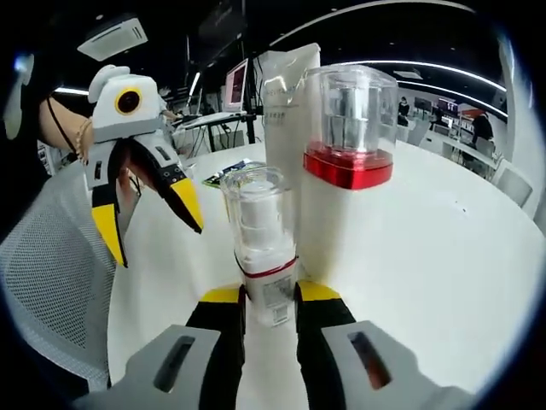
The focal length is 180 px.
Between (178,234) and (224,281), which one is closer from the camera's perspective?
(224,281)

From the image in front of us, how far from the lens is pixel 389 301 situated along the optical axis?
0.411 feet

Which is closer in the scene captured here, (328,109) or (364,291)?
(328,109)

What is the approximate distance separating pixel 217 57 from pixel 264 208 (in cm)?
92.4

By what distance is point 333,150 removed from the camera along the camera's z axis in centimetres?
7.0

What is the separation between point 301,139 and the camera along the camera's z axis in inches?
3.81

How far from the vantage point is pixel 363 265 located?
169 millimetres

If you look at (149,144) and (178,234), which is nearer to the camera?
(149,144)

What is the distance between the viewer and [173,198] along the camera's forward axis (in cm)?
13.8

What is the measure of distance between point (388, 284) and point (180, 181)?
0.731 ft

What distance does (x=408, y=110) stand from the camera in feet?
11.49

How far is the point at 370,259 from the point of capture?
0.17 metres

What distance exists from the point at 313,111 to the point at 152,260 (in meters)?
0.24

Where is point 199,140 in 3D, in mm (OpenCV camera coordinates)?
(-736, -665, 1667)

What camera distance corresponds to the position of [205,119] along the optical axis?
0.72m

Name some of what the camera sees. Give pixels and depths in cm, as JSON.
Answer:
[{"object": "small bottle", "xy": [265, 255], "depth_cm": 7.3}, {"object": "tube", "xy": [286, 93], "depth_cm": 9.4}, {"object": "red-banded bottle", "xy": [345, 162], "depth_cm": 6.4}]

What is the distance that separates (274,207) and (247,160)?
18.17 inches

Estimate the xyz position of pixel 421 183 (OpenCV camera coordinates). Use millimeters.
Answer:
(366, -54, 325)
